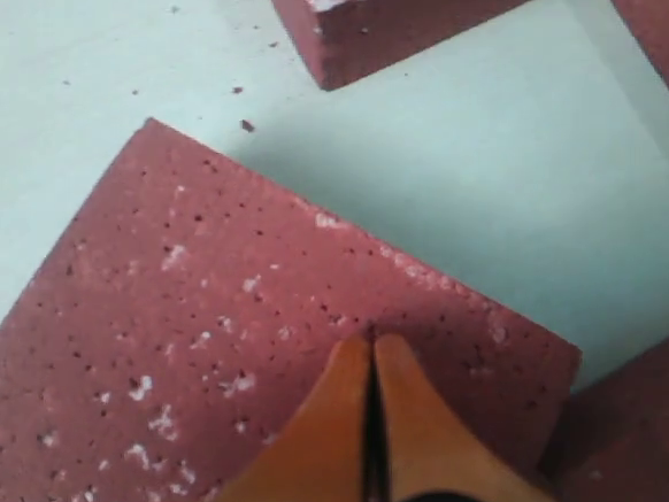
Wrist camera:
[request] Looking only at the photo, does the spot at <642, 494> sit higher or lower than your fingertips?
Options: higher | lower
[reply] lower
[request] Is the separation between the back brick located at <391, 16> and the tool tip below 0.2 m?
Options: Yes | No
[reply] Yes
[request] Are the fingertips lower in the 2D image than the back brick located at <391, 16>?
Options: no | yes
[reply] yes
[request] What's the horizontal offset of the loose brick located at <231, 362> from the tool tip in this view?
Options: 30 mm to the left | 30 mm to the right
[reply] 30 mm to the left
